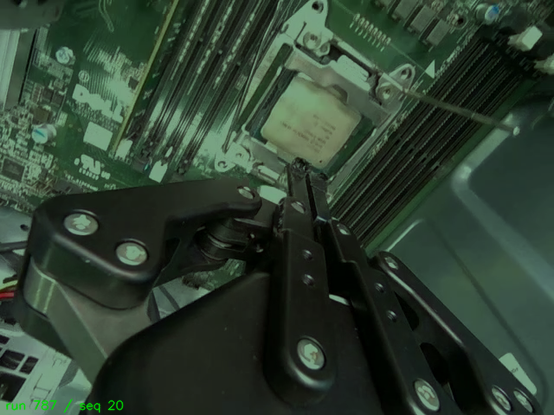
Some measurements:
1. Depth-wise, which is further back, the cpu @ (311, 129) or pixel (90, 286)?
the cpu @ (311, 129)
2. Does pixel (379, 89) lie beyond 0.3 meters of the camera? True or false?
false
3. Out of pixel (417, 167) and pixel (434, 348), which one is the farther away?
pixel (417, 167)
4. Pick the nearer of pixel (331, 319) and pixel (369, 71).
pixel (331, 319)
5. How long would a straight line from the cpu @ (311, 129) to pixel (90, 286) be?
0.140 meters
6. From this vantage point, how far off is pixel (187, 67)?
0.168 meters
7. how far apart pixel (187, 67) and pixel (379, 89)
0.097 meters
